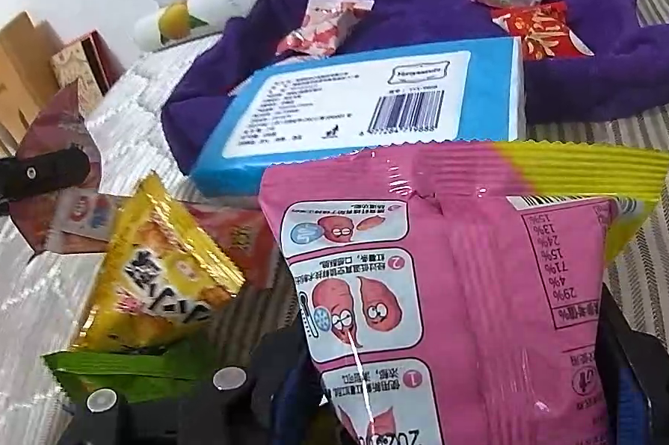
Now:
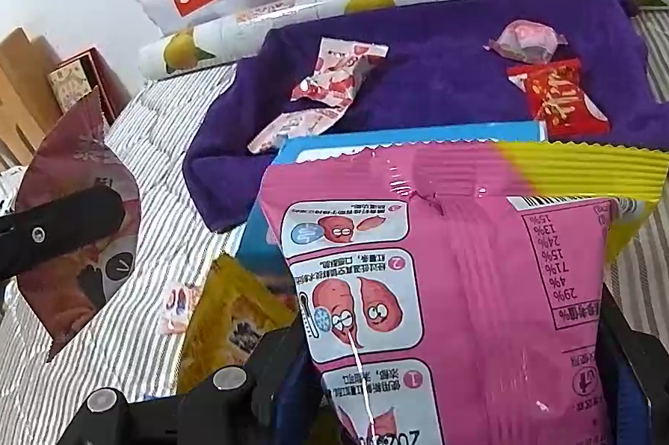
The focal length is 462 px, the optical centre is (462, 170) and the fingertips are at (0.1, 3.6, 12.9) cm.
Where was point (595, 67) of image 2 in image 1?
[584, 16]
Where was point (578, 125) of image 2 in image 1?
[563, 57]
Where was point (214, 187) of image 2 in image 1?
[188, 130]
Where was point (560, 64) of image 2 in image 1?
[546, 5]
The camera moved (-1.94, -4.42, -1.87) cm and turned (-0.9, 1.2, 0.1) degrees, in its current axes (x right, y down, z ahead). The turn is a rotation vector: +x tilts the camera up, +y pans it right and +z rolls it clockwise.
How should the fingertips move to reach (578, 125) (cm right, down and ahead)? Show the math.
Same point in image 1: (563, 57)
Lens distortion: small
Without the rotation = (563, 57) rotated by (0.9, -1.2, -0.1) degrees = (553, 50)
Shift in y = 50 - 125 = -75 px
Pixels from centre = 50 - 170 = -120 px
Depth = (focal length · move down - pixels from centre · move ahead) / shift = (462 · (-4.42) - (-120) · (-1.87)) / (-75) = (-2042.04 - 224.4) / (-75) = -2266.44 / (-75) = 30.2 cm
Right of the camera ≈ 7.8 cm
Down from the camera ≈ -3.0 cm
Offset = (right, down, depth) - fingertips = (7.8, -3.0, 30.2) - (0.1, 3.6, 12.9) = (7.7, -6.6, 17.3) cm
Would the fingertips close on that exact spot? no
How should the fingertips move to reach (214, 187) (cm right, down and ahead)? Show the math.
Same point in image 1: (188, 130)
Lens distortion: too large to triangulate
Depth ≈ 29.4 cm
Right of the camera ≈ -17.6 cm
Down from the camera ≈ 1.2 cm
Offset = (right, down, depth) - fingertips = (-17.6, 1.2, 29.4) - (0.1, 3.6, 12.9) = (-17.7, -2.4, 16.5) cm
Would the fingertips close on that exact spot? no
